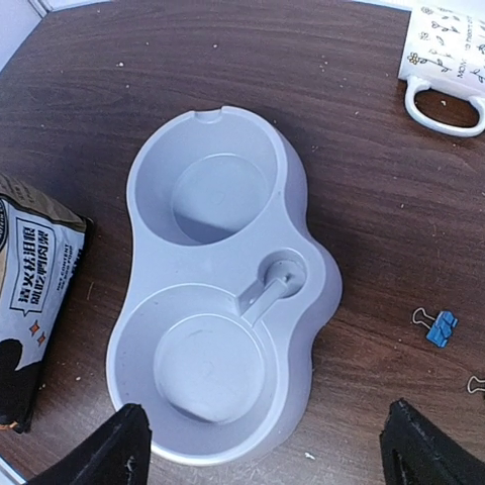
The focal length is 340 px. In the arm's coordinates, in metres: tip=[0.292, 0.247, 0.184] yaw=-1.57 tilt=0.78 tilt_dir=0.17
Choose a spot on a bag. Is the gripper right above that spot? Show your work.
Bag: pixel (6, 245)
Where the gripper would land: (298, 389)
Error right in the image ≈ -0.201 m
Error up in the image ≈ 0.089 m
Image right, in the arm's axes = (cos(yaw), sin(yaw)) = (cos(-1.57), sin(-1.57)) = (0.001, -1.000)
Image up, in the arm's axes = (-sin(yaw), cos(yaw)) = (1.000, 0.001)
Move = error right × image right + error up × image up = -0.201 × (0.001, -1.000) + 0.089 × (1.000, 0.001) = (0.089, 0.201) m
New position = tip + move = (0.292, 0.247) + (0.089, 0.201) = (0.381, 0.448) m
Length of the move = √(0.089² + 0.201²) = 0.220 m
Lined up (within 0.02 m)? 0.220 ≥ 0.02, so no
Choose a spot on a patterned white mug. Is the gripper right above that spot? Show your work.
Patterned white mug: pixel (458, 55)
Where the gripper would land: (298, 389)
Error right in the image ≈ 0.164 m
Error up in the image ≈ 0.255 m
Image right, in the arm's axes = (cos(yaw), sin(yaw)) = (cos(-1.57), sin(-1.57)) = (0.001, -1.000)
Image up, in the arm's axes = (-sin(yaw), cos(yaw)) = (1.000, 0.001)
Move = error right × image right + error up × image up = 0.164 × (0.001, -1.000) + 0.255 × (1.000, 0.001) = (0.255, -0.164) m
New position = tip + move = (0.292, 0.247) + (0.255, -0.164) = (0.547, 0.083) m
Length of the move = √(0.255² + (-0.164)²) = 0.303 m
Lined up (within 0.02 m)? 0.303 ≥ 0.02, so no
